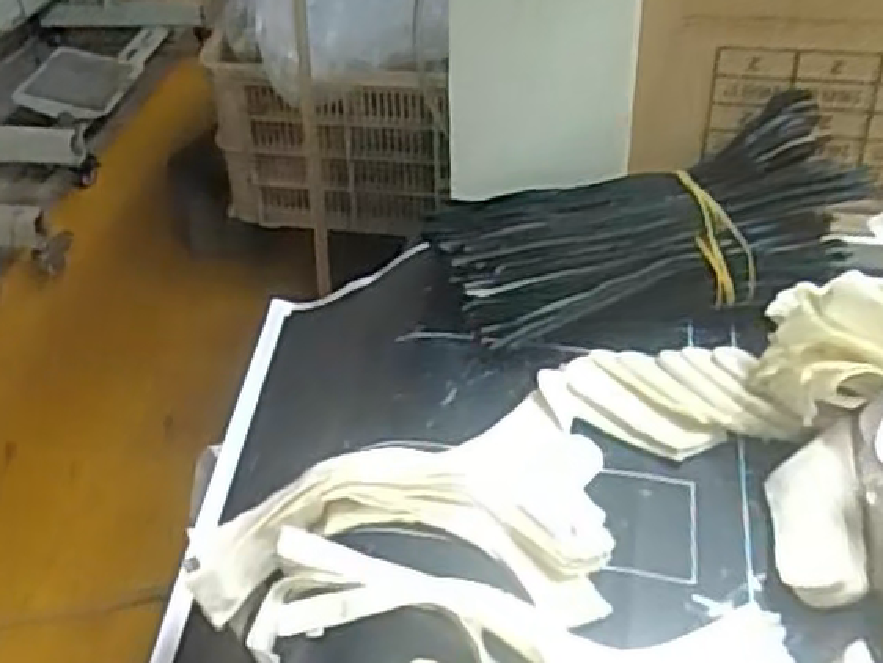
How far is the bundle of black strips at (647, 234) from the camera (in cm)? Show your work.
Edge pixels: (460, 302), (865, 169)
Actual size ≈ 21.1 cm
Size in pixels = √((865 - 460)² + (302 - 169)²) = 426 px
Focal length ≈ 1070 px
Depth = focal length · actual size / size in pixels = 1070 · 21.1 / 426 = 53.0 cm
